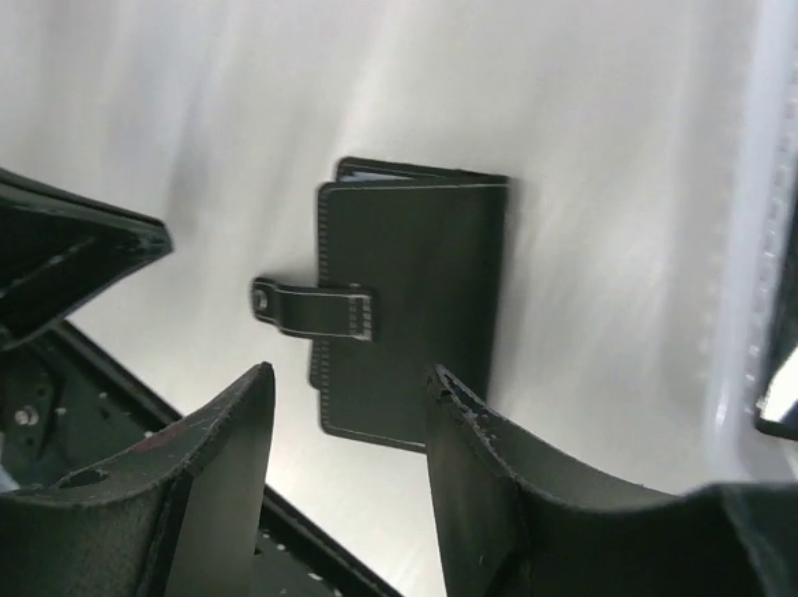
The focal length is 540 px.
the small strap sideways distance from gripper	Left: 2 centimetres.
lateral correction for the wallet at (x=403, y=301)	Right: 2 centimetres.
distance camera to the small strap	22 centimetres.
